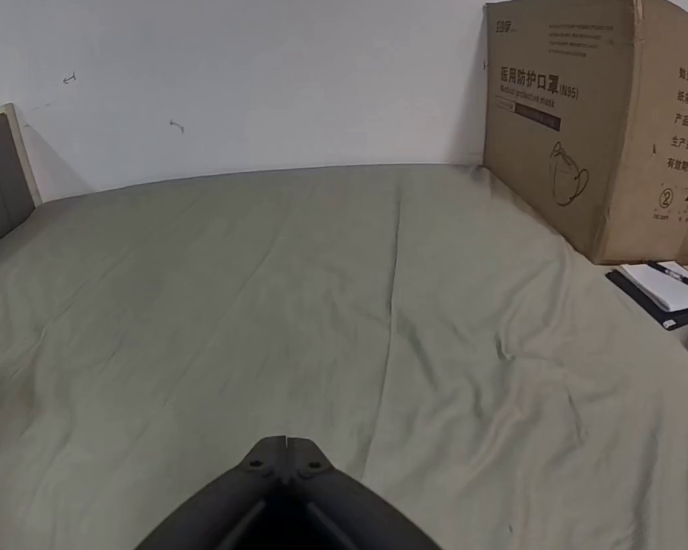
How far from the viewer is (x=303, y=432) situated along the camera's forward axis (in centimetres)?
34.2

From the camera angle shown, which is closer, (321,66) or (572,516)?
(572,516)

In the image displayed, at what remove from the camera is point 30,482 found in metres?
0.25

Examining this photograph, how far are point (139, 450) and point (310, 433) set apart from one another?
0.17 metres

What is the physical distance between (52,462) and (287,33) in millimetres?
1072

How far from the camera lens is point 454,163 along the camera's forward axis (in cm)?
114.1

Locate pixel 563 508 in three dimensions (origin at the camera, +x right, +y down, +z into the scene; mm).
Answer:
(204, 201, 264)

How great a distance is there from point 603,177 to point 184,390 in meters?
0.74

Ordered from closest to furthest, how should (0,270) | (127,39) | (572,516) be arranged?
1. (572,516)
2. (0,270)
3. (127,39)

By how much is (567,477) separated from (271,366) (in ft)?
1.10

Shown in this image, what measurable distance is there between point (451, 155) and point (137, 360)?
103.7 centimetres

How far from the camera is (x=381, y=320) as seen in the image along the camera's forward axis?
487 millimetres

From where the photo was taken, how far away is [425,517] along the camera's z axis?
270 mm

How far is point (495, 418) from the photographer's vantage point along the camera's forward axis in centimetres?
35.5

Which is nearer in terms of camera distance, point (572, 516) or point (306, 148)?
point (572, 516)

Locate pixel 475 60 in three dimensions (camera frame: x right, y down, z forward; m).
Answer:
(0.406, -0.620, 0.972)

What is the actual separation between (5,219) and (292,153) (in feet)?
3.06

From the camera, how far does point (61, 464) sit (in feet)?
0.90

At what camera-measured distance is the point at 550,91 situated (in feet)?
2.29

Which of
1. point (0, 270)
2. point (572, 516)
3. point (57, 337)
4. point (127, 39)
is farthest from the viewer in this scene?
point (127, 39)

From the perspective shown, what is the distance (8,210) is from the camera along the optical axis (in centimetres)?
85.7

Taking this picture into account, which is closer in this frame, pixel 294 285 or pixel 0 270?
pixel 294 285

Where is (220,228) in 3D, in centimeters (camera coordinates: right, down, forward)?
(-24.5, -9.5, 73.0)
